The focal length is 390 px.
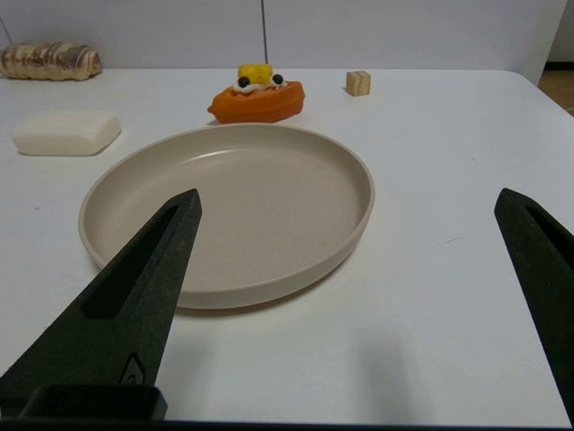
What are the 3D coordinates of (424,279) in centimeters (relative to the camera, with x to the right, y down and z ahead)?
(9.4, 4.3, 25.9)

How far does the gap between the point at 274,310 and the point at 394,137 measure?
0.864 ft

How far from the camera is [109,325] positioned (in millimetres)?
77

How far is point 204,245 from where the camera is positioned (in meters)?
0.289

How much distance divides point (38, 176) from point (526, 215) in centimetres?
40.7

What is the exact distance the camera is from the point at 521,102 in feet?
1.647

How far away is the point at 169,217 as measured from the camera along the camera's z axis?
0.112m

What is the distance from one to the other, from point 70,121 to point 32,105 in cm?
15.9

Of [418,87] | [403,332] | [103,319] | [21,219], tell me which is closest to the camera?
[103,319]

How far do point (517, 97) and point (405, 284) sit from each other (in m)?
0.408

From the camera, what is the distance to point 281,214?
315 mm

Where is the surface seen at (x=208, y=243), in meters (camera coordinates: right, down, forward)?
(-0.057, 0.021, 0.291)

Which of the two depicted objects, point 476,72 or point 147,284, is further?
point 476,72

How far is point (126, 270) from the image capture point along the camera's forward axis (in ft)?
0.304

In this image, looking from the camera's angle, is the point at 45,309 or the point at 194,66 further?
the point at 194,66

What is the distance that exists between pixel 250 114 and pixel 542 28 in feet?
1.508

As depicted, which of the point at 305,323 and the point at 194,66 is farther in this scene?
the point at 194,66

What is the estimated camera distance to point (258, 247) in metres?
0.285

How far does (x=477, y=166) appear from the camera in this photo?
374 mm

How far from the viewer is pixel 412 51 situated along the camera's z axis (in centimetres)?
58.3

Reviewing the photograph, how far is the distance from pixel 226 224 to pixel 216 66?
0.402m

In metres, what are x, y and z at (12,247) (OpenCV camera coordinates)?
(-0.202, 0.024, 0.300)

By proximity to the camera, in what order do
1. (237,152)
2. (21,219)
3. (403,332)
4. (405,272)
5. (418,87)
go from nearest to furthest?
(403,332) < (405,272) < (21,219) < (237,152) < (418,87)
